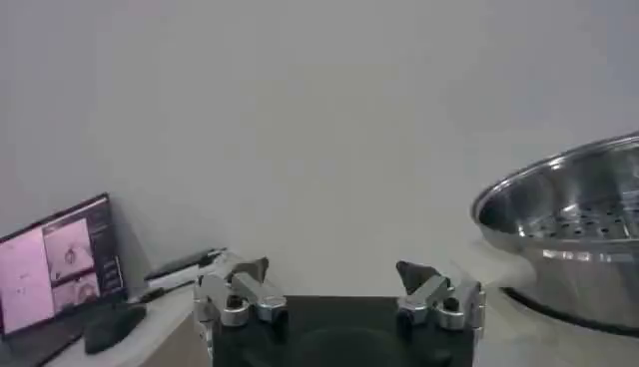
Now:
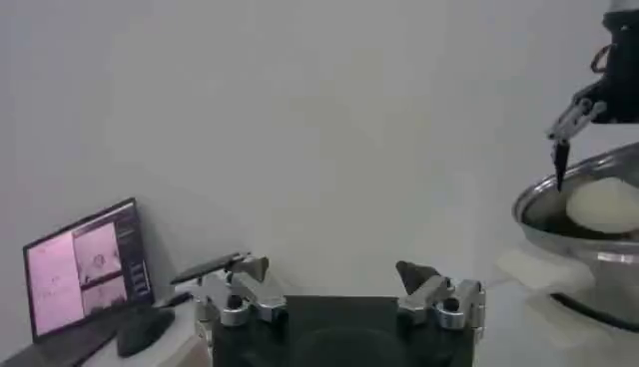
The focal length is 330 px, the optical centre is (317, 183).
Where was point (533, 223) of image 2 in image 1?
[491, 222]
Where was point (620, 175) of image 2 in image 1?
[570, 175]
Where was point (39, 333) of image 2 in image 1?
[7, 331]
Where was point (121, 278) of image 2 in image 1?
[93, 275]
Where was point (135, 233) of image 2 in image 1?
[108, 229]
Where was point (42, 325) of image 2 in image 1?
[10, 323]
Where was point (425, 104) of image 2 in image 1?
[398, 103]
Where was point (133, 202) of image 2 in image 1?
[106, 198]
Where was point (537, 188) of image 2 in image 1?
[495, 188]
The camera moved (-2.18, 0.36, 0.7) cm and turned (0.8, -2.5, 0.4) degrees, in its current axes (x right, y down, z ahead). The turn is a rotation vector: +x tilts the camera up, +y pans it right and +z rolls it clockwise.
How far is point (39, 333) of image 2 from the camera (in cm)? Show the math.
Same point in image 1: (7, 331)
Lens distortion: small
With the camera's turn undone = (7, 331) rotated by (-0.8, 2.5, -0.4) degrees = (32, 333)
Parallax in x = 32 - 39 = -7 px, too small to triangulate
Depth by eye: about 83.6 cm
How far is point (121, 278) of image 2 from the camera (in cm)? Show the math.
Same point in image 1: (93, 275)
Lens distortion: small
With the camera's turn undone = (93, 275) rotated by (-0.8, 2.5, -0.4) degrees = (113, 279)
Parallax in x = 113 - 121 = -8 px, too small to triangulate
Depth by eye: about 77.3 cm
